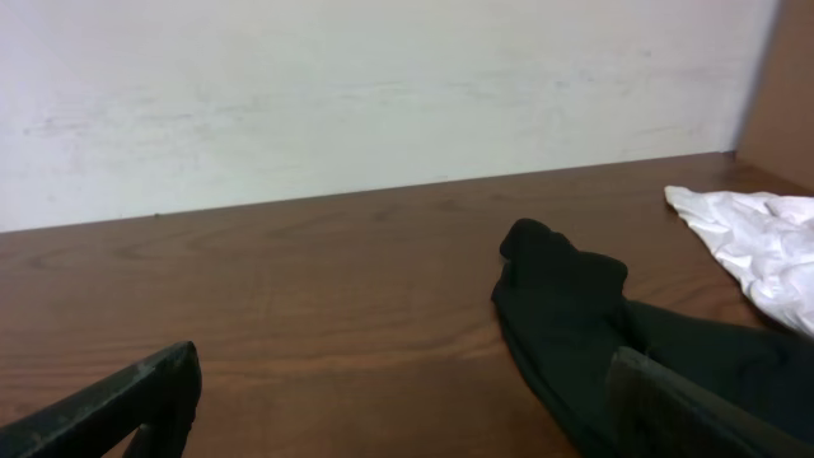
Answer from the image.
The approach depth from the fingertips to the black garment located at (569, 317) is about 18.1 cm.
To center on the black garment located at (569, 317), the arm must translate right.
